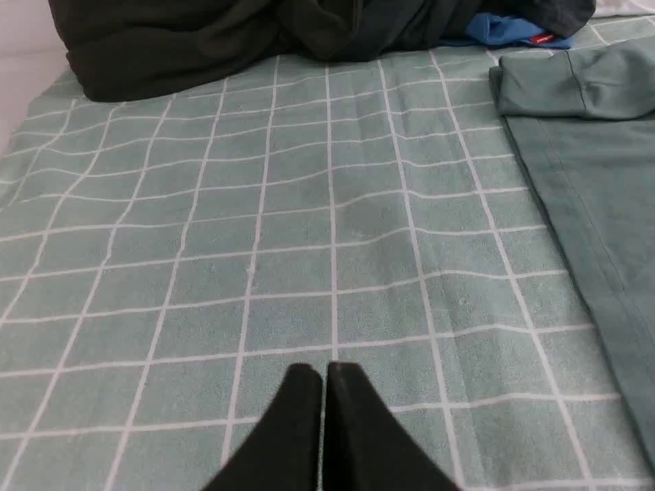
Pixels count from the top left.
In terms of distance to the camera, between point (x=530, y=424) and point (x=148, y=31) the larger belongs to point (x=148, y=31).
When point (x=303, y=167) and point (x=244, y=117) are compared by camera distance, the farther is point (x=244, y=117).
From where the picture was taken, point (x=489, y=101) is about 48.0 cm away.
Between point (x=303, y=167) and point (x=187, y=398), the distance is 20.4 cm.
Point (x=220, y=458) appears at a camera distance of 26.0 cm.
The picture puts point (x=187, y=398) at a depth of 28.7 cm.
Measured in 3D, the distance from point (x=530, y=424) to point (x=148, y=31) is 46.7 cm.
